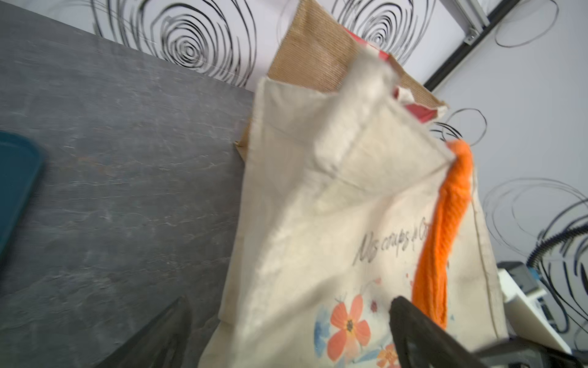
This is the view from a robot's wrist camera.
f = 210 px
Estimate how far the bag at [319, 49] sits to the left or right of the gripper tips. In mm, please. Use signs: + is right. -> 35
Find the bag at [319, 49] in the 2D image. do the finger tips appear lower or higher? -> lower
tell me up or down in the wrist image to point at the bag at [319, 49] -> up
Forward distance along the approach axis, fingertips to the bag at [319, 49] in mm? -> 242
